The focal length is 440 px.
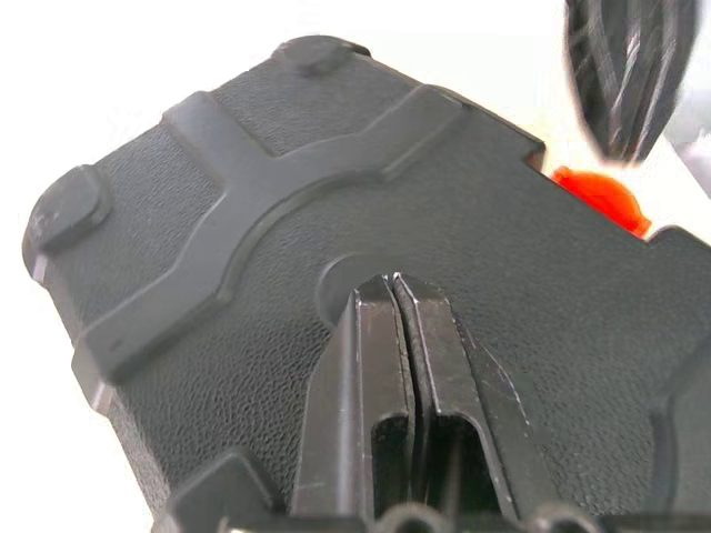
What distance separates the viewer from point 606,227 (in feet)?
0.395

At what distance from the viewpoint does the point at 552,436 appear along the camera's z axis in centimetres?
9.5

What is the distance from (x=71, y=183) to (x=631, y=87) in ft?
0.575

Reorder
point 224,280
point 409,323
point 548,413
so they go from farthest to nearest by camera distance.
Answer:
1. point 224,280
2. point 548,413
3. point 409,323

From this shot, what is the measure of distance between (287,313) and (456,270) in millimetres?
47

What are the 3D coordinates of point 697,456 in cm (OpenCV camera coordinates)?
(7.2, 4.0, 9.0)

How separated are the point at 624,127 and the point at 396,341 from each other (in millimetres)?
100

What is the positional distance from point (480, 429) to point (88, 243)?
0.129 meters

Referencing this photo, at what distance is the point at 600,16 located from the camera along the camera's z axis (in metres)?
0.121

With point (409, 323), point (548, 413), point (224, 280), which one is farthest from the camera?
point (224, 280)

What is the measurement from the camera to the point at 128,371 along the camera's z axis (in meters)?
0.113

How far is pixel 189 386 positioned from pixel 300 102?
0.103 m

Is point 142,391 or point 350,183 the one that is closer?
point 142,391

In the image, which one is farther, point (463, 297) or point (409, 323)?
point (463, 297)

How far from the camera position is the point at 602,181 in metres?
0.131

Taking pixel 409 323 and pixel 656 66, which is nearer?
pixel 409 323

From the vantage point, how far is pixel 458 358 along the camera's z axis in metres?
0.068

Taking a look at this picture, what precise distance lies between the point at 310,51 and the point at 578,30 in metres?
0.093

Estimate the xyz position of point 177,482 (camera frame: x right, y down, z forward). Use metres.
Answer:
(-0.040, 0.048, 0.098)

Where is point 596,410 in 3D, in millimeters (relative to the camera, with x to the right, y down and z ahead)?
(55, 32, 98)

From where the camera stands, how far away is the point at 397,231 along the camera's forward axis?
12.8 centimetres

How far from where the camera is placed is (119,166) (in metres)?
0.148

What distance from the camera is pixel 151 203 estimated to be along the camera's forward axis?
140 millimetres
